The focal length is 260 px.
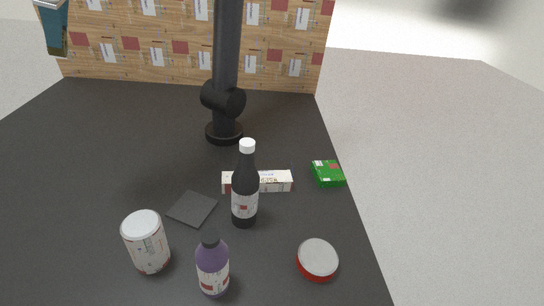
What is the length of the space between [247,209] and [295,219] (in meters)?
0.145

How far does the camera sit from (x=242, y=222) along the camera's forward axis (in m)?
0.585

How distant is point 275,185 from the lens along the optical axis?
2.251 ft

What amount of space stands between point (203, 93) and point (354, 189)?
4.741ft

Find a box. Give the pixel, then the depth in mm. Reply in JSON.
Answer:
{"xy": [328, 173], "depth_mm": 741}

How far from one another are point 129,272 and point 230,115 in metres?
0.468

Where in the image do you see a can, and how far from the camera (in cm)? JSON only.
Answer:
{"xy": [317, 260], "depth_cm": 52.0}

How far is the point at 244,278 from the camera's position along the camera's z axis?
0.511m

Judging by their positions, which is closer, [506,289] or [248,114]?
[248,114]

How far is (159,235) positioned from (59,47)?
337 mm

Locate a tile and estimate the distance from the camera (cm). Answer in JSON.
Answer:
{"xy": [192, 209], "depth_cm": 61.9}

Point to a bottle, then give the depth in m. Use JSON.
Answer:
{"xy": [244, 186], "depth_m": 0.514}

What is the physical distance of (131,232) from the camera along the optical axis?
0.433 m

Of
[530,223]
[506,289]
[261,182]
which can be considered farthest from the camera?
[530,223]

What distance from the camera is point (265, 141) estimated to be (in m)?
0.882

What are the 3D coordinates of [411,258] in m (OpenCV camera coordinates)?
(0.805, 0.606, 1.478)

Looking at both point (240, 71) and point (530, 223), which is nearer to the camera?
point (240, 71)

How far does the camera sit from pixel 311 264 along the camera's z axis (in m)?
0.511

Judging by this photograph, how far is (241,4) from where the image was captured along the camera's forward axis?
2.115 feet

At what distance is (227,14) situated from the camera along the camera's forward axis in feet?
2.095

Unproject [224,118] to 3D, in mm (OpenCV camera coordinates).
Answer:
(-147, -107, 800)
